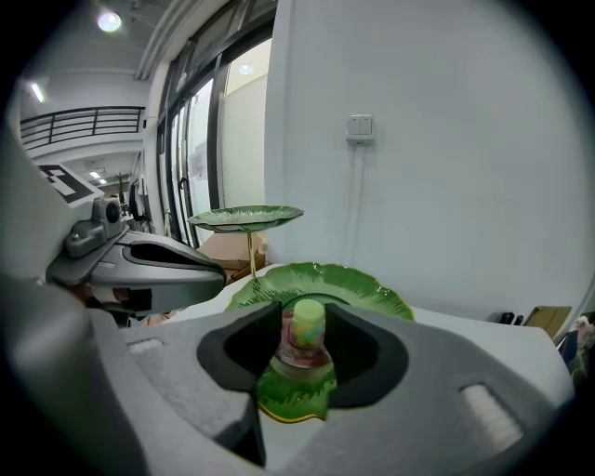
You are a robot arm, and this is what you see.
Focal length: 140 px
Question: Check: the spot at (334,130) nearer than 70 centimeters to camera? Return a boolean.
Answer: true

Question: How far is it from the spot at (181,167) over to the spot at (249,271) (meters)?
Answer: Looks like 2.013 meters.

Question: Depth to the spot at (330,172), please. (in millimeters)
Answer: Approximately 449 millimeters.

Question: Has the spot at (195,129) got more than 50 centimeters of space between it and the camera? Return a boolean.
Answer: true

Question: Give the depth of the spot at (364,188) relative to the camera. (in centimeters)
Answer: It's 41.4 centimeters away.

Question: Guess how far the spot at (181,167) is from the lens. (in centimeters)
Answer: 147.4 centimeters from the camera.

